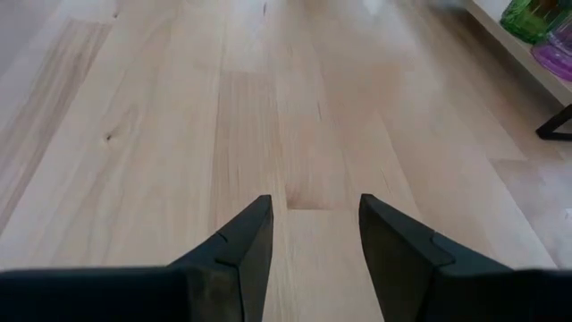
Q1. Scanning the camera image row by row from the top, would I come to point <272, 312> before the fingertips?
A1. no

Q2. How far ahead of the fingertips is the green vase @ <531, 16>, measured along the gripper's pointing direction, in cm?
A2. 26.4

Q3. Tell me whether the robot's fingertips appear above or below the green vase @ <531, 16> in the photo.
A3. below

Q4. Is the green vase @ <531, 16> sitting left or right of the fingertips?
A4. right

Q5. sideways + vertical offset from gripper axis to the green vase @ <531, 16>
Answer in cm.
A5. right: 26.3, up: 9.4

